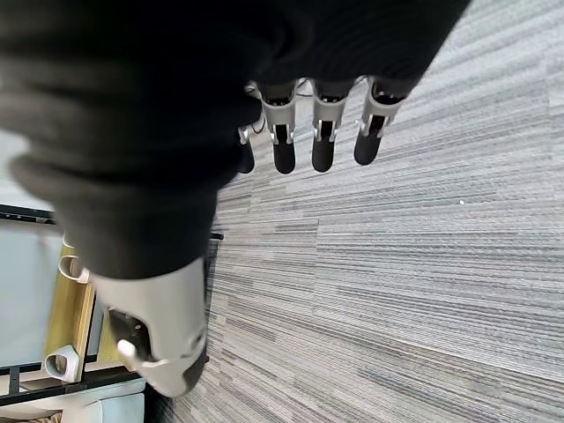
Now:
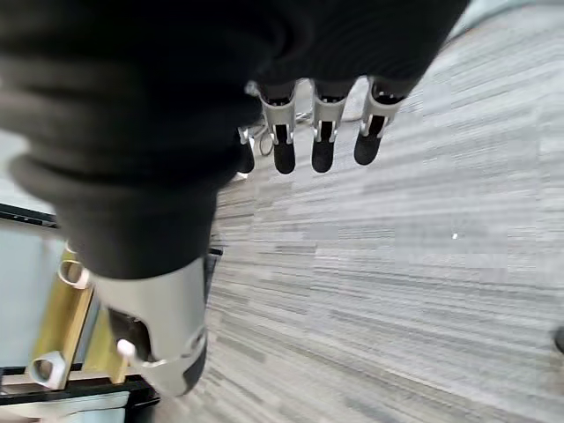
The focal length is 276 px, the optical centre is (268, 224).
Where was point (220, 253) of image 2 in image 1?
[221, 237]
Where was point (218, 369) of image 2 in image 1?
[231, 350]
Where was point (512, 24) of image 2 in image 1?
out of view
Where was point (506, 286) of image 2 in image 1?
[517, 250]
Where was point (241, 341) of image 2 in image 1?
[250, 322]
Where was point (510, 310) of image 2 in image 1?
[522, 273]
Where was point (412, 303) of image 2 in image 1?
[420, 273]
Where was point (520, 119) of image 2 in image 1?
[527, 72]
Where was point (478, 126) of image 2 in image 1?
[483, 83]
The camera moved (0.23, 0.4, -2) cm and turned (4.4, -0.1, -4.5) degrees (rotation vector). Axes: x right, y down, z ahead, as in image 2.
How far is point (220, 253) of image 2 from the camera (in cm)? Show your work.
Same point in image 1: (221, 237)
Lens distortion: small
Corrected for the turn = (221, 237) rotated by (-4.4, 0.1, 4.5) degrees = (219, 255)
Shift in y = 255 - 253 = 2 px, too small to triangulate
Estimated depth: about 120.2 cm
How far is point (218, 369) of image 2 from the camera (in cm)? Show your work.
Same point in image 1: (231, 350)
Lens distortion: small
Corrected for the turn = (231, 350) rotated by (-4.4, 0.1, 4.5) degrees = (219, 373)
Shift in y = 373 - 369 = 4 px, too small to triangulate
Estimated depth: about 101.0 cm
